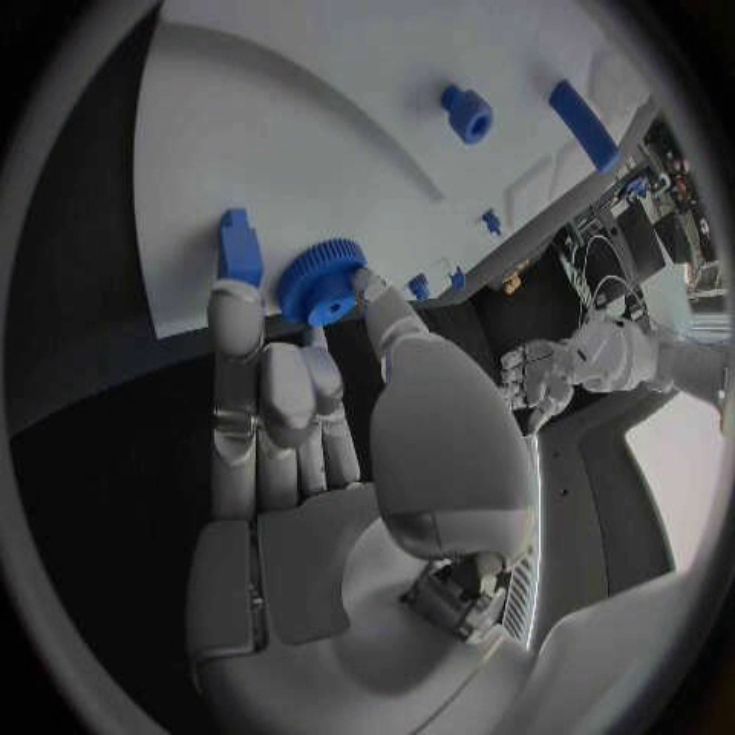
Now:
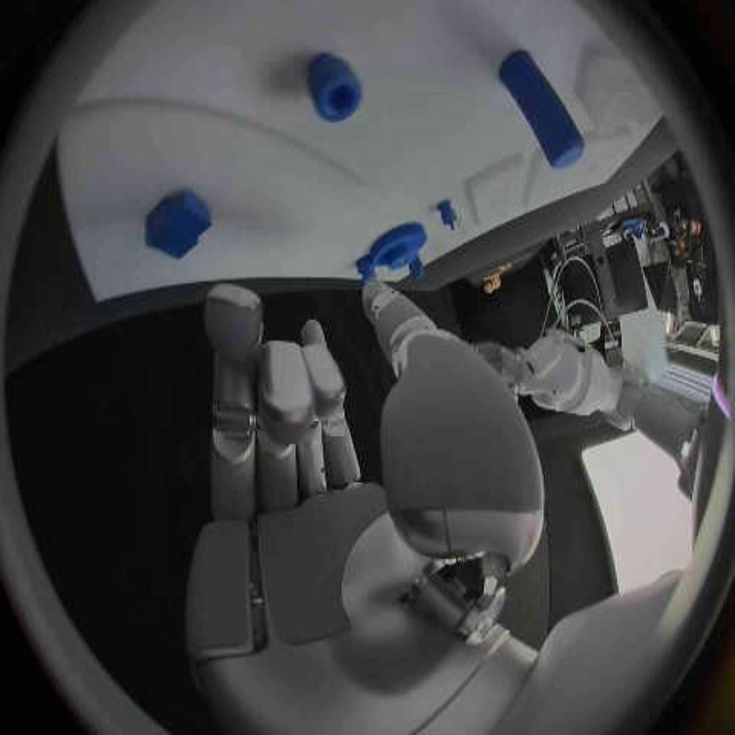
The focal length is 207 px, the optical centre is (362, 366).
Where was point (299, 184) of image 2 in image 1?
[384, 205]
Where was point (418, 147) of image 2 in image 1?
[483, 165]
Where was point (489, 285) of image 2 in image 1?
[509, 286]
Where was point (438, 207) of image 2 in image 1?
[483, 217]
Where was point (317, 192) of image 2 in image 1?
[397, 212]
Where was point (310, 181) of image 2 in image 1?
[394, 201]
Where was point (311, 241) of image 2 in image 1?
[378, 264]
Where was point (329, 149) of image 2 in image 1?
[420, 169]
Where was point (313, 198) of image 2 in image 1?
[391, 219]
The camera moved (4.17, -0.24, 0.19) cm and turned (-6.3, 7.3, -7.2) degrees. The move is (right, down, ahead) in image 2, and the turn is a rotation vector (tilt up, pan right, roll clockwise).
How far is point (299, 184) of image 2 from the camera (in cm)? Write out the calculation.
Match in image 1: (384, 205)
Lens distortion: too large to triangulate
Depth ≈ 8.9 cm
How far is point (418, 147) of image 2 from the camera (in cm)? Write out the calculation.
Match in image 1: (483, 165)
Lens distortion: too large to triangulate
Depth ≈ 8.4 cm
